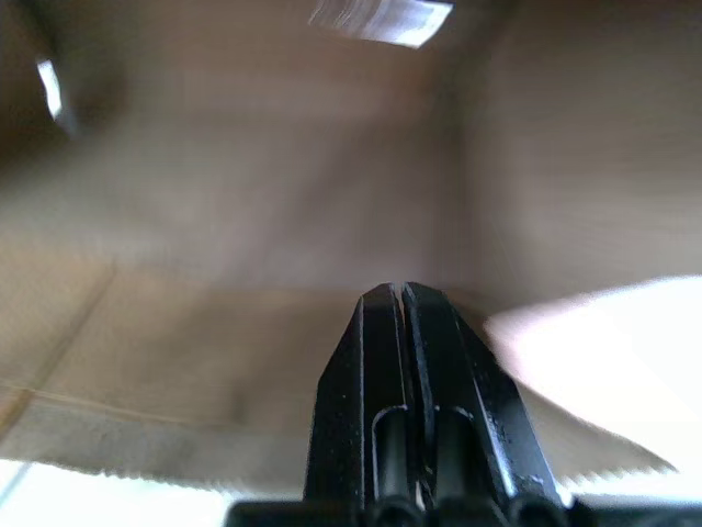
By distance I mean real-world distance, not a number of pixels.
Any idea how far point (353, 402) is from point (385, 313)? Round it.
About 2 cm, straight-line.
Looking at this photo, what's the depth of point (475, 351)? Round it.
It's about 7 cm away.
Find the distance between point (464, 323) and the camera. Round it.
8 cm from the camera.
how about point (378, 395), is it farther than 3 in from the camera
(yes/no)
No.
